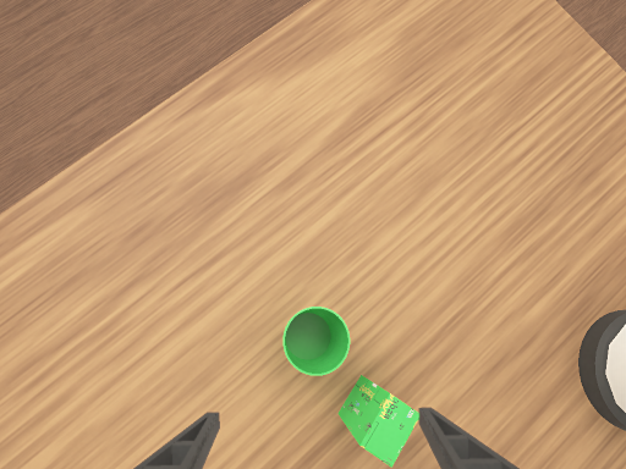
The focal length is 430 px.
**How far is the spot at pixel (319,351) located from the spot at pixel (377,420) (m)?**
0.082

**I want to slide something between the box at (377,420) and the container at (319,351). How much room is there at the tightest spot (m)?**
0.028

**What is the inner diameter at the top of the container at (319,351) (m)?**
0.036

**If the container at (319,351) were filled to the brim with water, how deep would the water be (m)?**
0.060

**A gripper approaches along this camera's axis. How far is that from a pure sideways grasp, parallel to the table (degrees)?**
78

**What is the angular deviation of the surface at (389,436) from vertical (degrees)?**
90

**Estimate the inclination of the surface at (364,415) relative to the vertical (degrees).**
0

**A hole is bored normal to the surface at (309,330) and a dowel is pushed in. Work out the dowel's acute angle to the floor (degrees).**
90

